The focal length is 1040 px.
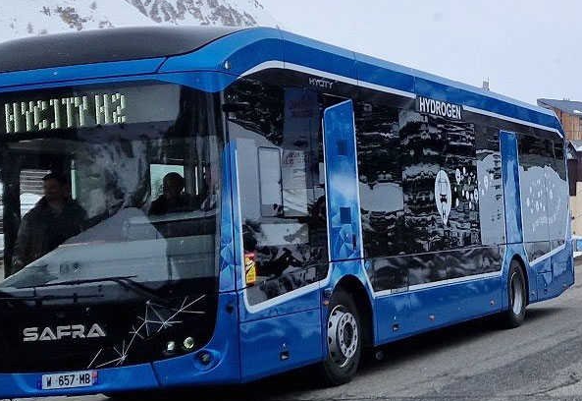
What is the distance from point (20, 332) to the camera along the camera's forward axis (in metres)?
7.97

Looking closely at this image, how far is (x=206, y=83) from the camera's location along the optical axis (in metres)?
7.87

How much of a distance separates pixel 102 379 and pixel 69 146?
1.79m

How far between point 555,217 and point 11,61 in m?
10.5

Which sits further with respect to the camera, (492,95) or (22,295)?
(492,95)

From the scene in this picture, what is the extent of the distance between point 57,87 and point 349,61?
10.7 feet

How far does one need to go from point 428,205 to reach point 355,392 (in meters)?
3.08

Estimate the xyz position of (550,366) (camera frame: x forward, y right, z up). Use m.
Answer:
(10.34, 2.58, -1.64)

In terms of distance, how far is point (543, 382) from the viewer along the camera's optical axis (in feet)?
30.4

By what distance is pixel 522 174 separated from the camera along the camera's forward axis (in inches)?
590

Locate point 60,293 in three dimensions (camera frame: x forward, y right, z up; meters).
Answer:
(7.87, -1.73, -0.69)

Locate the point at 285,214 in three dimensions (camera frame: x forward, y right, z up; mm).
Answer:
(8710, -48, -117)

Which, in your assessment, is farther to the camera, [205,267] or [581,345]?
[581,345]

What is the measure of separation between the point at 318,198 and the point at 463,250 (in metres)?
3.82

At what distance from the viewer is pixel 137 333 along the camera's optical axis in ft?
25.6

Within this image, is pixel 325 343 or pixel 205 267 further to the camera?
pixel 325 343

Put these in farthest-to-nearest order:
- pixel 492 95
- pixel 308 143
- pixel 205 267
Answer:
pixel 492 95 → pixel 308 143 → pixel 205 267

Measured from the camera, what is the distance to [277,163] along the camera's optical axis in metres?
8.66

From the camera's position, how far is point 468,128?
13.1 m

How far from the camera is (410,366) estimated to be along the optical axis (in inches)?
431

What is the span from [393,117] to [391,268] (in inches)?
63.7

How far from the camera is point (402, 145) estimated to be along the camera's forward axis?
36.7ft

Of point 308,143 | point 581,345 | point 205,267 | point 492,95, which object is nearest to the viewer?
point 205,267
